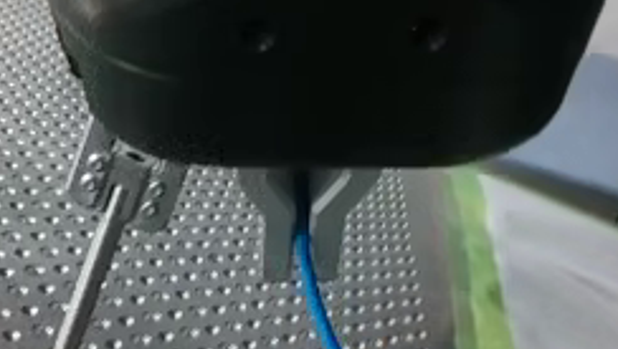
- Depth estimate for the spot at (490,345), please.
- roughly 0.483 m
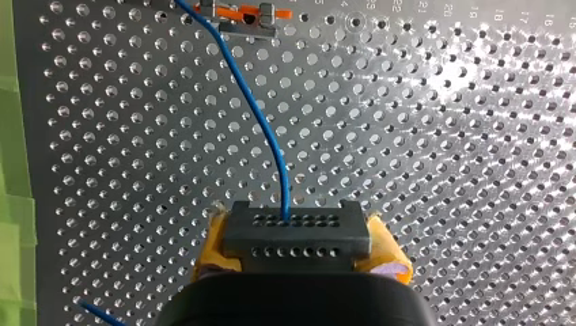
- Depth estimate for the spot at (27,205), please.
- roughly 0.362 m
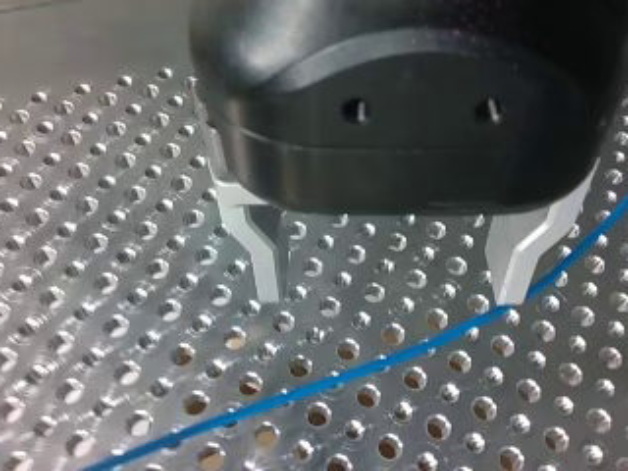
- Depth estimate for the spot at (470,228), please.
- roughly 0.268 m
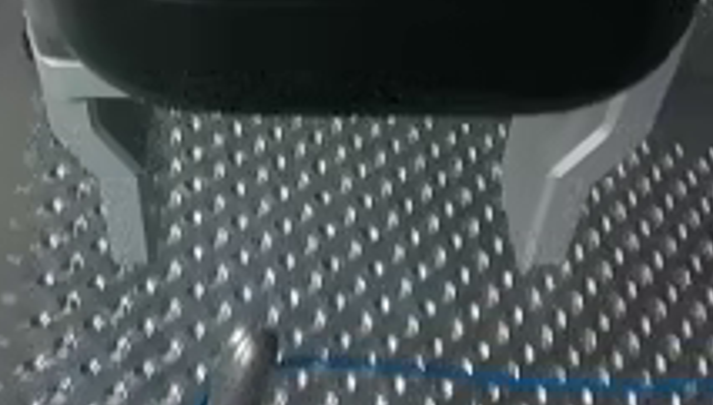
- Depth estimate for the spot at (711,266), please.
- roughly 0.505 m
